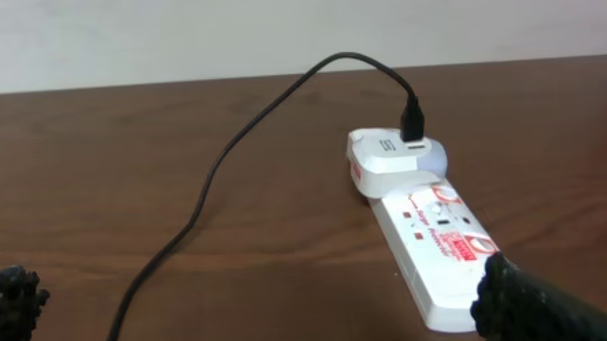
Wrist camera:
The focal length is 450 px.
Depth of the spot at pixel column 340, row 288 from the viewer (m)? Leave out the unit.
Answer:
0.312
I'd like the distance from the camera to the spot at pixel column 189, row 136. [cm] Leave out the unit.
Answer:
48.3
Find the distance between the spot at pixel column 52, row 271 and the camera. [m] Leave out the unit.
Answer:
0.317
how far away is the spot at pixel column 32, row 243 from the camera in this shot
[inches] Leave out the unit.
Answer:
13.4
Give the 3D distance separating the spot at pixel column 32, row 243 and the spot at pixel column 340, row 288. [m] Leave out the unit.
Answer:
0.248
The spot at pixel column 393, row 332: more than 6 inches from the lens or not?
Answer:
Yes.
